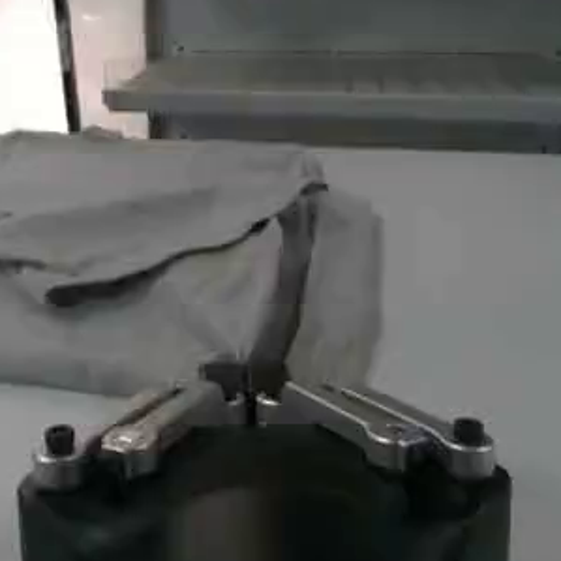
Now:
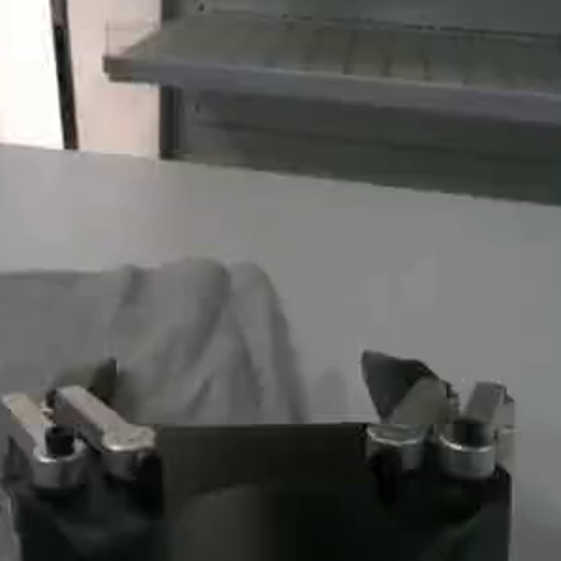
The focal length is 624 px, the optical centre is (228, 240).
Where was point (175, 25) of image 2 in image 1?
[159, 64]
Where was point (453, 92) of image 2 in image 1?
[405, 101]
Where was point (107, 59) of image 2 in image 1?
[108, 92]
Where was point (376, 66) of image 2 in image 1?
[339, 85]
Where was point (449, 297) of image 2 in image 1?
[399, 198]
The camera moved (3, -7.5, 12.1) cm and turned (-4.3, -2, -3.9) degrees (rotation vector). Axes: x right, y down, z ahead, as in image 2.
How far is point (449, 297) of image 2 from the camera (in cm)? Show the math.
In image 1: (399, 198)
Lens distortion: small
With the camera's turn undone = (399, 198) rotated by (4.3, 2, 3.9) degrees = (428, 163)
Parallax in y = 163 - 297 = -134 px
Pixels from centre = 163 - 240 = -77 px
Depth = (focal length * move down - pixels from centre * move ahead) / parallax = (624 * (-7.5) - (-77) * 12.1) / (-134) = (-4680 - (-931.7)) / (-134) = -3748.3 / (-134) = 28.0 cm
